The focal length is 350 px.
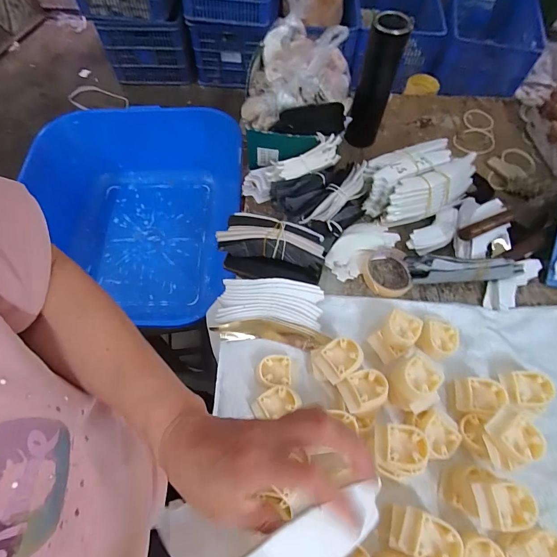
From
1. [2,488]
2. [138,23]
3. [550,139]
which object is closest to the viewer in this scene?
[2,488]

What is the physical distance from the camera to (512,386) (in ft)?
1.632

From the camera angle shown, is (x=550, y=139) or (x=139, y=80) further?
(x=139, y=80)

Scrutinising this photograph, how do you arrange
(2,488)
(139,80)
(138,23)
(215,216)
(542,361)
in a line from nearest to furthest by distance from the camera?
(2,488), (542,361), (215,216), (138,23), (139,80)

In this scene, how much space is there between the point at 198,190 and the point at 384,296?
64.9 centimetres

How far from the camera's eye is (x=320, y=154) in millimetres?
606

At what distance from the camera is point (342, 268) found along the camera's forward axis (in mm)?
598

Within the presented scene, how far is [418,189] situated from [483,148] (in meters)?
0.303

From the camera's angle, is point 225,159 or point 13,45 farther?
point 13,45

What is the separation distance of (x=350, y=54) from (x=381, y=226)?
55.70 inches

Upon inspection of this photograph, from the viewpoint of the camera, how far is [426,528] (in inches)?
15.44

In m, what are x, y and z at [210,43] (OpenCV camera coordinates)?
(-0.338, -1.157, 1.729)

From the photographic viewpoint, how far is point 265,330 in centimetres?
53.0

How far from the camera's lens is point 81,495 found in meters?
0.211

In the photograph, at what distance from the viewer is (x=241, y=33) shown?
168.7cm

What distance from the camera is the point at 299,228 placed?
0.606 metres

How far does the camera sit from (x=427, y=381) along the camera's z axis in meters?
0.452

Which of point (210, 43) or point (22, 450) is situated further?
point (210, 43)

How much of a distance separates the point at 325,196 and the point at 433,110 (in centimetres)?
44.3

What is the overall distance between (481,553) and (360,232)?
0.477 meters

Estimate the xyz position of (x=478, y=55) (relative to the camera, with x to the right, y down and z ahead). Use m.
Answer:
(0.950, -1.058, 1.687)

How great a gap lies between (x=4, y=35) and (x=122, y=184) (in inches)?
66.95

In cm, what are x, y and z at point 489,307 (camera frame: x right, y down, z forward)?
(34.5, 4.8, 57.3)
